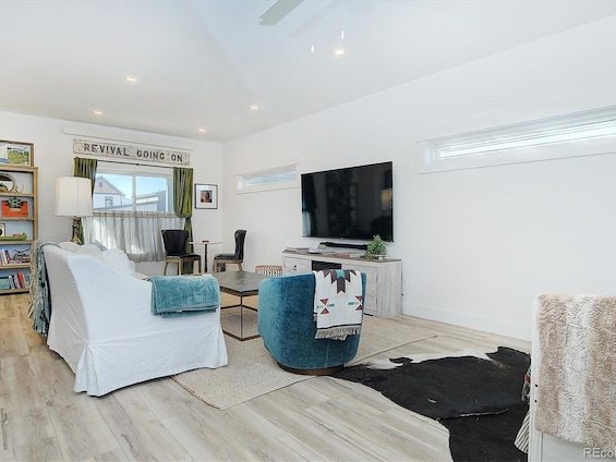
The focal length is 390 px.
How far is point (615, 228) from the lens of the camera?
10.3 ft

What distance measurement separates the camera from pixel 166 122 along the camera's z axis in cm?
639

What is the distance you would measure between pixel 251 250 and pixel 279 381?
472cm

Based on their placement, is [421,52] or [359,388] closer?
[359,388]

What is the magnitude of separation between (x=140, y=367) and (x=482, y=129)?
12.1ft

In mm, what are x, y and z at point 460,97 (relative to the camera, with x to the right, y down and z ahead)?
(1601, -1400, 4093)

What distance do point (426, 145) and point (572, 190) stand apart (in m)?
1.54

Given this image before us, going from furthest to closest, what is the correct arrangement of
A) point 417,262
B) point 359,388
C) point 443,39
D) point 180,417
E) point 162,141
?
point 162,141 > point 417,262 > point 443,39 > point 359,388 > point 180,417

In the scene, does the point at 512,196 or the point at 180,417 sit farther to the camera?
the point at 512,196

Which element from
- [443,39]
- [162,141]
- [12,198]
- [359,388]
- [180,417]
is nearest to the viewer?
[180,417]

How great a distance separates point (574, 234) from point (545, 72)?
4.80ft

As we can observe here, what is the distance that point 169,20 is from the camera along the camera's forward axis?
3.17m

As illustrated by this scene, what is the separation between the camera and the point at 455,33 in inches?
133

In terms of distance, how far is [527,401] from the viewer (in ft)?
7.54

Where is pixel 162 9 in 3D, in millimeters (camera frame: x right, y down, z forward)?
(-1123, -1718, 3008)

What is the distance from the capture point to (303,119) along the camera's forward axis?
6012 mm

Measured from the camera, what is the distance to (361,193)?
4993 mm

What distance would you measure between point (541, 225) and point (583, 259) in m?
0.44

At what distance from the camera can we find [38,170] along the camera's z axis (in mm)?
5968

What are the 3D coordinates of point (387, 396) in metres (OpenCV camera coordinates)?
(0.49, 1.02, 2.41)

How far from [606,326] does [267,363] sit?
220 cm

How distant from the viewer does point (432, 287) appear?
437cm

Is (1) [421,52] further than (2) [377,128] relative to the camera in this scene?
No
